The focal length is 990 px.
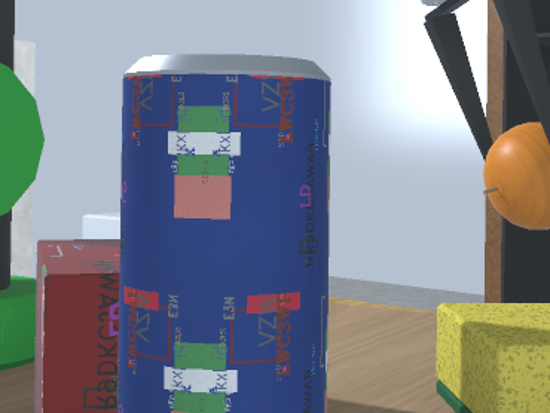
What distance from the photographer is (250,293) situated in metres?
0.23

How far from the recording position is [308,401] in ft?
0.80

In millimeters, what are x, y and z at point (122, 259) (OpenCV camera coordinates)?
(-37, 13, 246)

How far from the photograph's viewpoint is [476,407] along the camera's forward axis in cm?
39.0

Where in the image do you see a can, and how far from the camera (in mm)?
(223, 317), 230 mm

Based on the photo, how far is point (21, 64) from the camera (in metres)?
2.54

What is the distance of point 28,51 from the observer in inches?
100.36

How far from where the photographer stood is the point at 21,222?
2.57m

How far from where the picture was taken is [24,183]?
19.43 inches

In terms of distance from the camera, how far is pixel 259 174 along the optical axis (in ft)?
0.75
